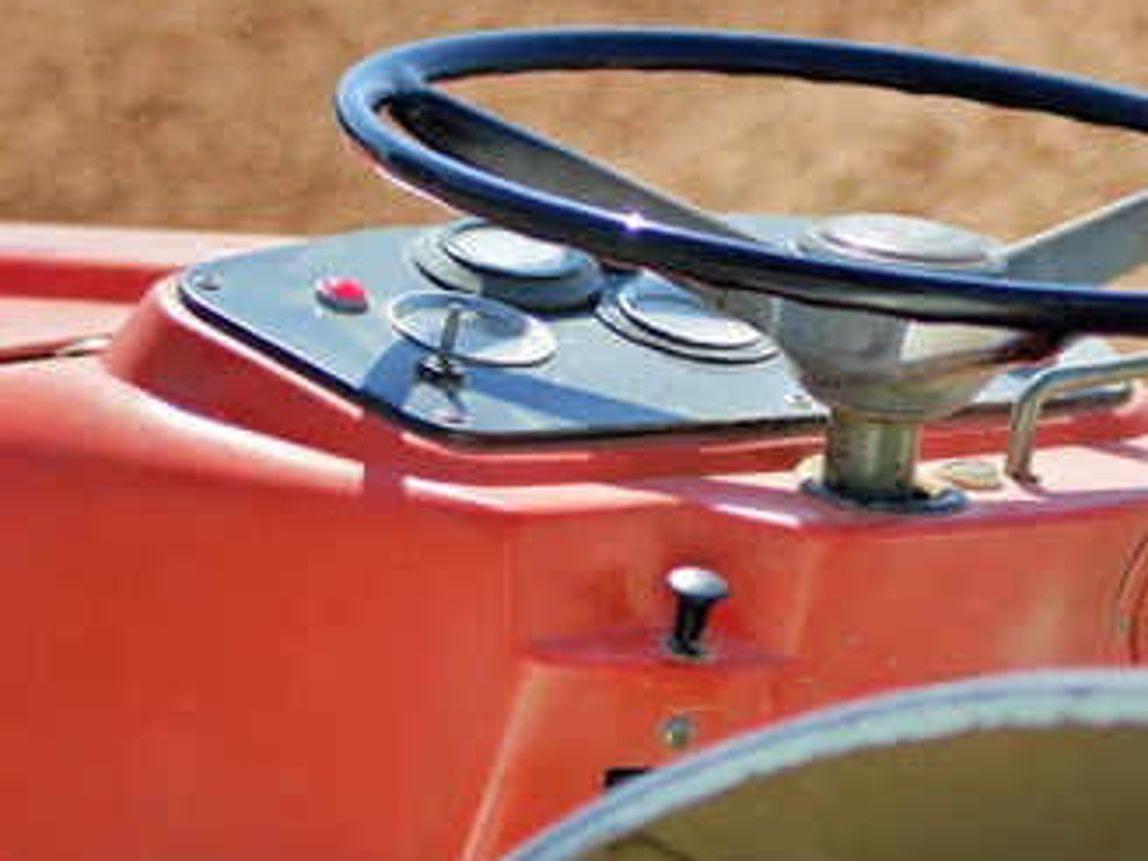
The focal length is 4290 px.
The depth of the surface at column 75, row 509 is 1.60 meters.
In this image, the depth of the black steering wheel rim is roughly 1.52 meters.
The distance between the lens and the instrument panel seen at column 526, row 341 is 1.67 meters.
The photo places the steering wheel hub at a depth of 1.60 meters.
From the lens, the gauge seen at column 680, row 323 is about 1.72 meters away.
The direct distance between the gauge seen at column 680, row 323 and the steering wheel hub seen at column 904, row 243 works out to 0.16 meters.
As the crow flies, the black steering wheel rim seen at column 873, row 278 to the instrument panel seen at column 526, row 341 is 0.21 meters.
